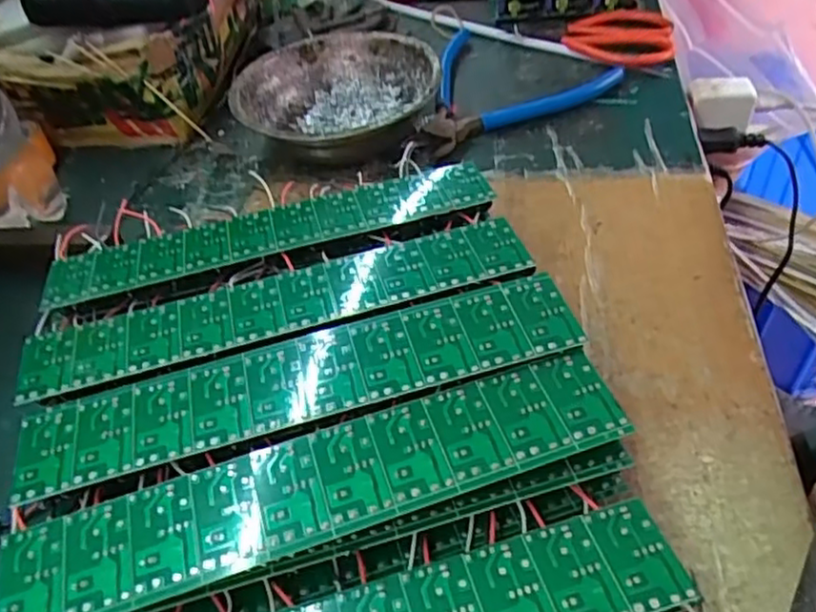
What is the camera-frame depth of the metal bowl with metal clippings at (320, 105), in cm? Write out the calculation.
Edges: (227, 96), (436, 96)
Physical size parallel to the image plane ≈ 13.0 cm
Size in pixels = 436 − 227 = 209 px
Focal length ≈ 690 px
Depth = focal length × physical size ÷ size in pixels = 690 × 13.0 ÷ 209 = 42.9 cm
